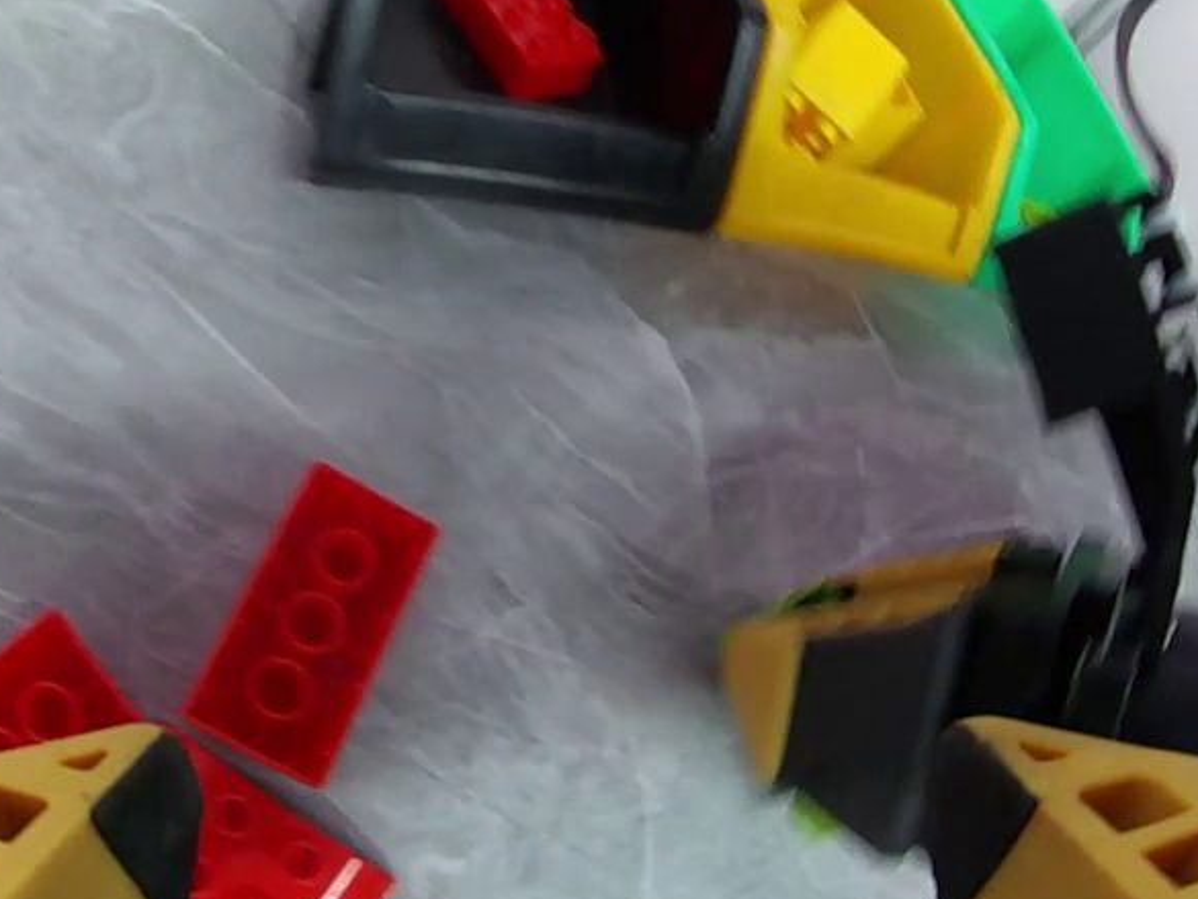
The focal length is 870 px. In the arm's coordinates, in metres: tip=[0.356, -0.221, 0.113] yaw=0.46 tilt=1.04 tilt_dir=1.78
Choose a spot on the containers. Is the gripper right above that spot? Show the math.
Containers: at (512, 164)
Going straight down, the gripper lands at: (391, 785)
Error right in the picture ≈ 0.012 m
Error up in the picture ≈ 0.154 m
Picture right, in the arm's axes = (cos(yaw), sin(yaw)) = (cos(0.46), sin(0.46)) = (0.896, 0.444)
Picture up, in the arm's axes = (-sin(yaw), cos(yaw)) = (-0.444, 0.896)
Move = error right * picture right + error up * picture up = 0.012 * (0.896, 0.444) + 0.154 * (-0.444, 0.896) = (-0.058, 0.143) m
Target = tip + move = (0.356, -0.221) + (-0.058, 0.143) = (0.298, -0.078) m
Distance to move = sqrt((-0.058)^2 + 0.143^2) = 0.154 m
Lined up (within 0.02 m)? 0.154 >= 0.02, so no
